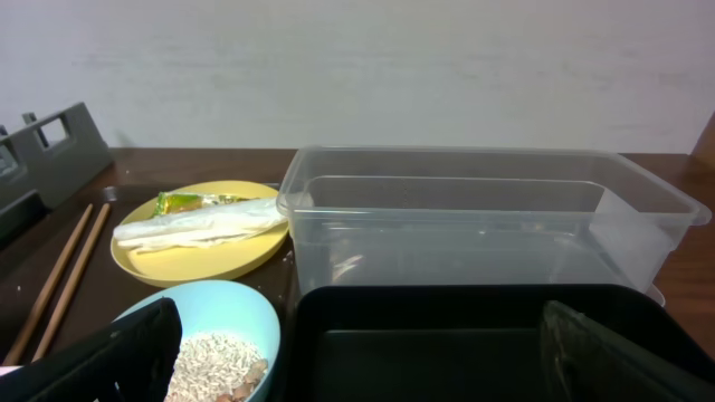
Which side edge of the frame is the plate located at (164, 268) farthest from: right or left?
right
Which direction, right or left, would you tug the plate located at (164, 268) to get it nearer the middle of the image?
right
